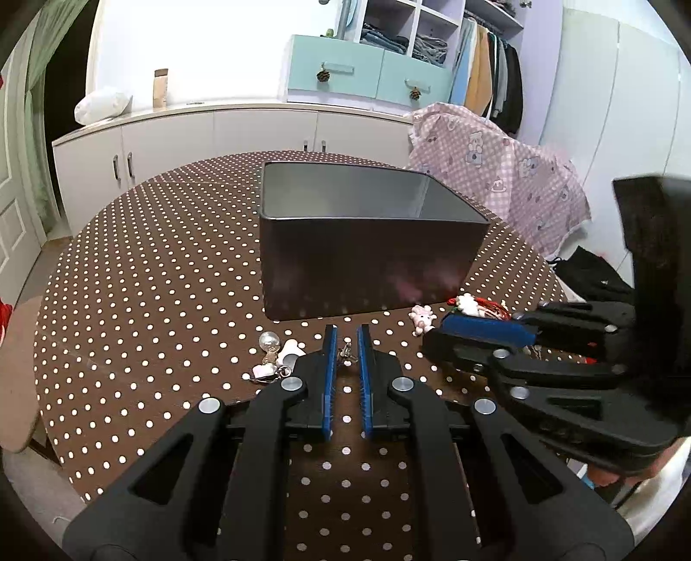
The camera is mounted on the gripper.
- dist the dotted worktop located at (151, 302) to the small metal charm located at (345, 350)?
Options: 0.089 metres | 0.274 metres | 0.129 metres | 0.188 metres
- 0.129 metres
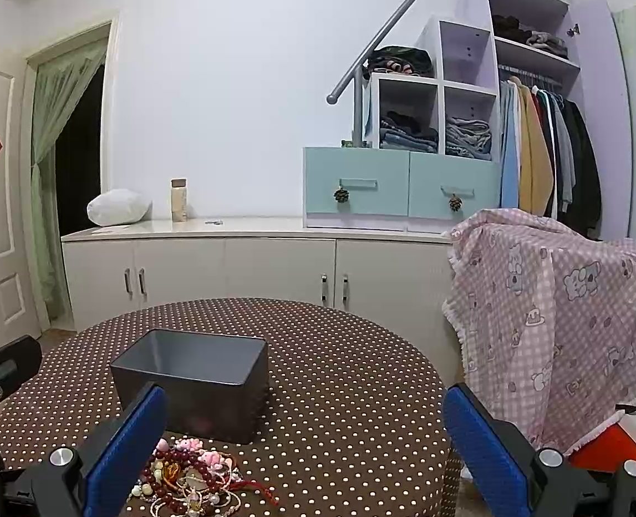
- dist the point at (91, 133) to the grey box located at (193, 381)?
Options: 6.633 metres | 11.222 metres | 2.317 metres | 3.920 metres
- 2.317 metres
